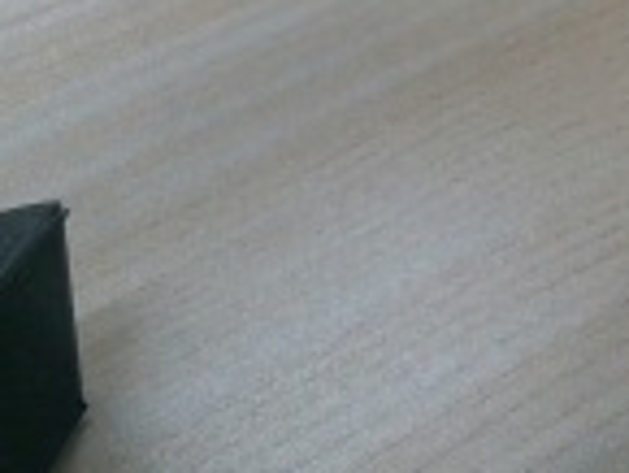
Please report the distance between the lens and the surface at x=240, y=384. In inches, please. Number only. -> 4.2
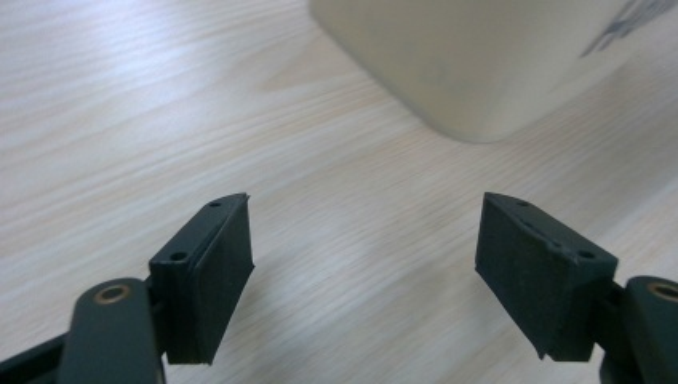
Please report the distance between the lens and the surface at x=23, y=141. In inches, please. Number only. -> 5.4
